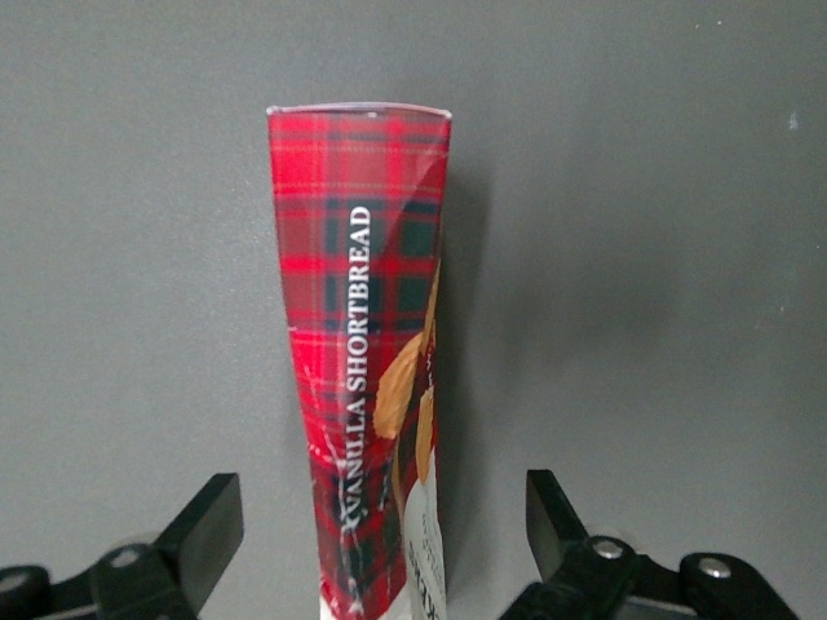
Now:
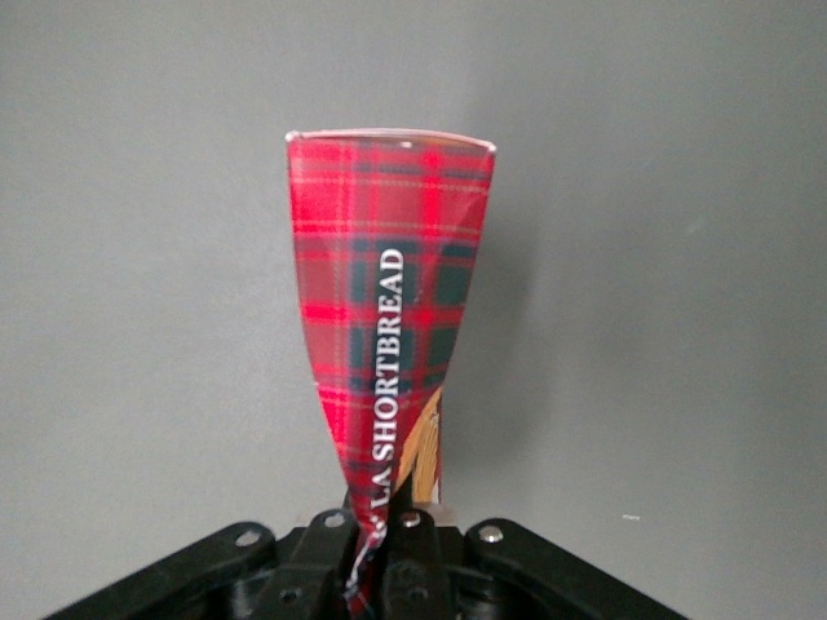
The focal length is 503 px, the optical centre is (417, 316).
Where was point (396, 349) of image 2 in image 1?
moved
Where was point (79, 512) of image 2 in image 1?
out of view
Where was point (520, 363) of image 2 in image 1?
[533, 351]
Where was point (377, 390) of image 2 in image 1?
moved
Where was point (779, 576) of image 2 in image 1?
out of view
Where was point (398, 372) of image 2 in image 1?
moved
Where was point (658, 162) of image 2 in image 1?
[731, 28]
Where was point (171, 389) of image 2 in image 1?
[2, 426]
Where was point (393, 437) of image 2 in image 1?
moved
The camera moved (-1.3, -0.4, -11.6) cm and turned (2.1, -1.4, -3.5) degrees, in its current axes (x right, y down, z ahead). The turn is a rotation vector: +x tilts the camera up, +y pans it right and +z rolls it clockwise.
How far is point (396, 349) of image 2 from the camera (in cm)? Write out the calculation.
Match in image 1: it moved, so can't triangulate
Estimated depth ≈ 10.3 cm
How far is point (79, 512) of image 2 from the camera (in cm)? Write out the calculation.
Match in image 1: out of view, so can't triangulate
Estimated depth ≈ 34.5 cm
